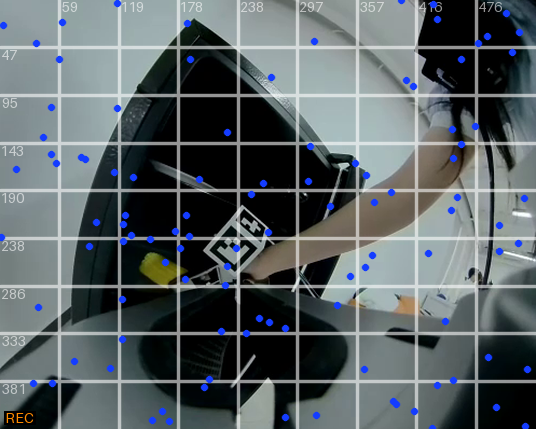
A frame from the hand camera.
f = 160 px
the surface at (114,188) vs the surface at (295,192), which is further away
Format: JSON {"value": "surface at (295,192)"}
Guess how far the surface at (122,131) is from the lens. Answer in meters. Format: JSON {"value_m": 0.093}
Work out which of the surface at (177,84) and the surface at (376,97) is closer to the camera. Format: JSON {"value": "surface at (177,84)"}
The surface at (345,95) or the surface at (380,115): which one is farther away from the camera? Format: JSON {"value": "surface at (380,115)"}
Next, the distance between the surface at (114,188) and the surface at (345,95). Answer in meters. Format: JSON {"value_m": 1.302}
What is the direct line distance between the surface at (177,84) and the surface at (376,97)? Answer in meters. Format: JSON {"value_m": 1.683}
